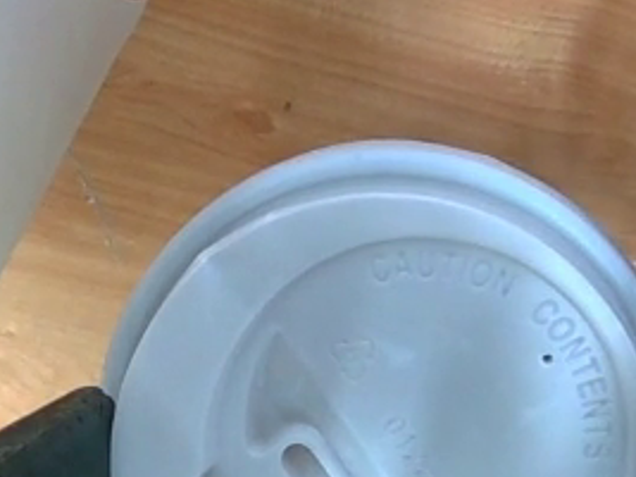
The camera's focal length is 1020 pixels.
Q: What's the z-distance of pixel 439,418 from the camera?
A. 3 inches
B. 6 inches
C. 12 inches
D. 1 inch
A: B. 6 inches
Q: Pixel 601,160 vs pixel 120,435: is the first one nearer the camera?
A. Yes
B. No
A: B. No
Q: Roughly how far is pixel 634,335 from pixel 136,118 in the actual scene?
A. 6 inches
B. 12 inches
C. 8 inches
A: A. 6 inches
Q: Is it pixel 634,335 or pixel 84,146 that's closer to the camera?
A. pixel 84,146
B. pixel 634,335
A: B. pixel 634,335
